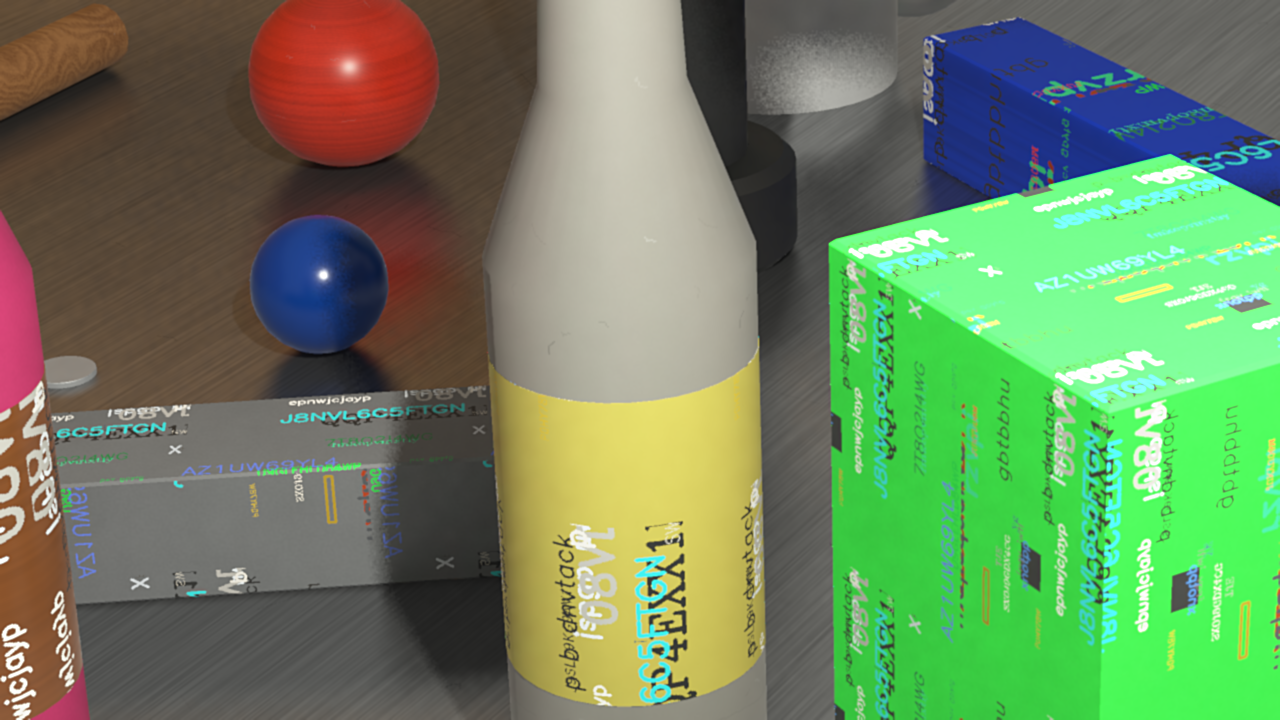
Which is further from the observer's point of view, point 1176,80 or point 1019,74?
point 1176,80

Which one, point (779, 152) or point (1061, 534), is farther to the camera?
point (779, 152)

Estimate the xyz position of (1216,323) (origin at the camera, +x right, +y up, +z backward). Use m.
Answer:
(0.087, 0.005, -0.469)

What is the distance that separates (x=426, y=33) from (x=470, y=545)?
1.057 feet

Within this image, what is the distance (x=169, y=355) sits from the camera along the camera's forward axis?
0.975 metres

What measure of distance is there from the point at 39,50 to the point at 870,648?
724 mm

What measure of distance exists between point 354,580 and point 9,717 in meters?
0.152

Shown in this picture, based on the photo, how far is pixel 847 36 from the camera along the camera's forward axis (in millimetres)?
1145

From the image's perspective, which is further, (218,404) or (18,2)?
(18,2)

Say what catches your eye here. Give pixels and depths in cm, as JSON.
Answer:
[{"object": "coin", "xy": [69, 371], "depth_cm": 96.2}]

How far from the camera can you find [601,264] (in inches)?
25.78

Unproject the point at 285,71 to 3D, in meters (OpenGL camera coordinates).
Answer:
(-0.123, 0.100, -1.084)

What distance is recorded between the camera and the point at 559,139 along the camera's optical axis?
2.152 feet

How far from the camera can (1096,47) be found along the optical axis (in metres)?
1.204

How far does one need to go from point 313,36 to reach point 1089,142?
27.3 centimetres

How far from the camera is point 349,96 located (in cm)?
108.1

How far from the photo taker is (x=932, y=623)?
0.503m

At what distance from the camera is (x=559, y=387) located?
667 millimetres
